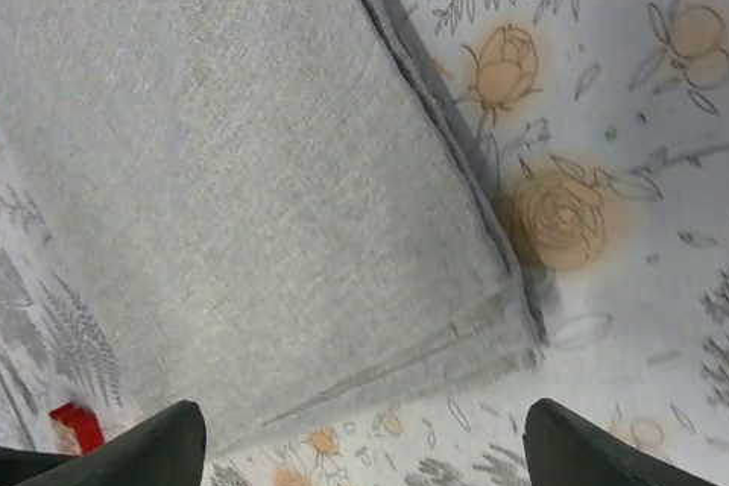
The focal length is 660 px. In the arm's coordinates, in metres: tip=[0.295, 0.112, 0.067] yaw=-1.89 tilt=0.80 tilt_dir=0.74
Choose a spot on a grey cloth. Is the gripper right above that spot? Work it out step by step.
Grey cloth: at (265, 208)
Spot straight below the gripper: (494, 324)
Offset right in the picture ~ -0.105 m
Offset up in the picture ~ 0.008 m
Picture right, in the arm's axes = (cos(yaw), sin(yaw)) = (cos(-1.89), sin(-1.89)) = (-0.314, -0.949)
Picture up, in the arm's axes = (-sin(yaw), cos(yaw)) = (0.949, -0.314)
Move = offset right * picture right + offset up * picture up = -0.105 * (-0.314, -0.949) + 0.008 * (0.949, -0.314) = (0.041, 0.097) m
Goal = tip + move = (0.295, 0.112) + (0.041, 0.097) = (0.336, 0.209) m
Length of the move = sqrt(0.041**2 + 0.097**2) = 0.105 m
Lined up (within 0.02 m)? 0.105 >= 0.02, so no
